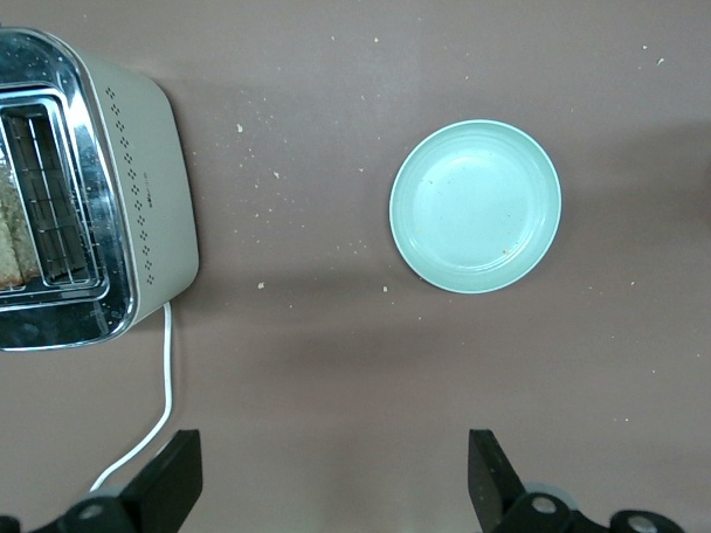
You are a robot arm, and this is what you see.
How much is the distance from pixel <460, 104> to pixel <611, 407>? Use mm.
442mm

Say the depth of pixel <313, 20>. Use mm.
492mm

Depth-wise, pixel <150, 12> or pixel <611, 407>: which comes first?
pixel <150, 12>

Which of pixel <487, 436> and pixel <460, 104> is at the front, depth-wise?
pixel <487, 436>

Report the depth value at pixel <208, 117>. Use mm.
513mm

